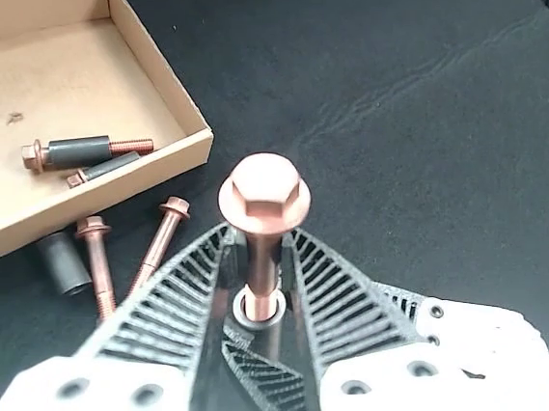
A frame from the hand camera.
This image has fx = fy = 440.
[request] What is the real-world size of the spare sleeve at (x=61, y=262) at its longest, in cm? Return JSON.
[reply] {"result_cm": 3.7}
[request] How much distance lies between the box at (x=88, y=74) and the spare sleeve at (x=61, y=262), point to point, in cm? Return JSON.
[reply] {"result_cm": 13.9}
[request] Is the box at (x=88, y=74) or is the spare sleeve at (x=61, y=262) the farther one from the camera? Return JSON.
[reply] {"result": "box"}
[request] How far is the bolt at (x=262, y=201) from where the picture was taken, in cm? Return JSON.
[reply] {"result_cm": 10.5}
